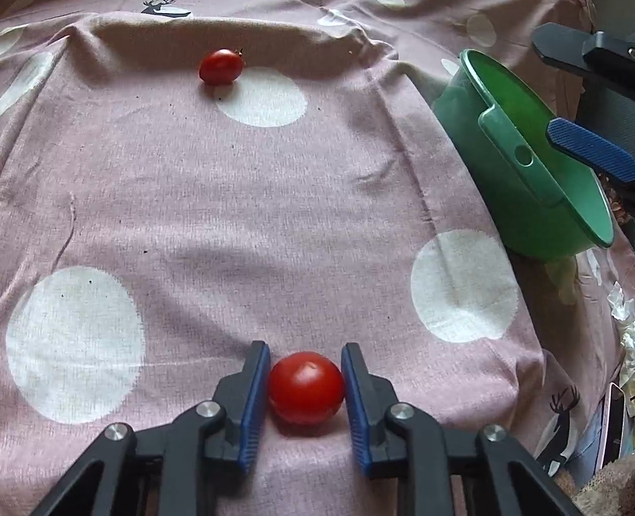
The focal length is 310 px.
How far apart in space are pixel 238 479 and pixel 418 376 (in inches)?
3.81

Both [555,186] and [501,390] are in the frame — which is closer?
[501,390]

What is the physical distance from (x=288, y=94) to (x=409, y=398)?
8.28 inches

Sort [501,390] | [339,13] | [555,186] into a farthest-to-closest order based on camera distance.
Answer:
[339,13], [555,186], [501,390]

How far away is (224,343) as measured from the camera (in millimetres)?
121

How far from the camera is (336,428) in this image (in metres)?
0.10

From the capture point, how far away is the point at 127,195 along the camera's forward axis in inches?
5.27

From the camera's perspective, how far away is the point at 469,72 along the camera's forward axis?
163mm

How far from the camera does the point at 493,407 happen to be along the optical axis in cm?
10.8

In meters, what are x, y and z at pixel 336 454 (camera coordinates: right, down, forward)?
(0.007, 0.064, 0.086)

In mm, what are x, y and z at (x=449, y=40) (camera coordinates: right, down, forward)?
(226, -375, 396)

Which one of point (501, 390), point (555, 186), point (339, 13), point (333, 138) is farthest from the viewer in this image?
point (339, 13)

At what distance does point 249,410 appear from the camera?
0.08 metres

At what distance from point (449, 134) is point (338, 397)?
0.19m

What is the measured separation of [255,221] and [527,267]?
21.3 cm

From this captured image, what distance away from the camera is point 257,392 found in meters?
0.09

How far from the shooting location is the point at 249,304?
13.2cm

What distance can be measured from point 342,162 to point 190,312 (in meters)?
0.13

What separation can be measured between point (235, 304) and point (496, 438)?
11.1 centimetres

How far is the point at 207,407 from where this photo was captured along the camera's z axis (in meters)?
0.08

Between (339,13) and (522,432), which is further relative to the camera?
(339,13)

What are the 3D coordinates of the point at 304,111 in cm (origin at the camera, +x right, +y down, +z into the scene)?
(-0.9, -10.4, 20.2)

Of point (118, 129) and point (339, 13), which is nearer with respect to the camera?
point (118, 129)
